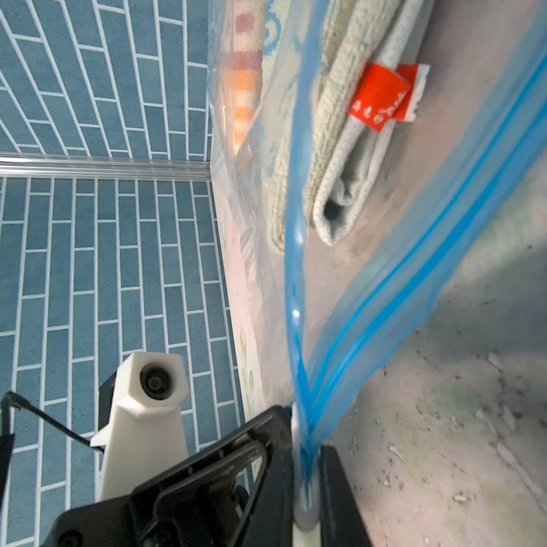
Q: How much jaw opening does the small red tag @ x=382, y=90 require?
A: 1.4 cm
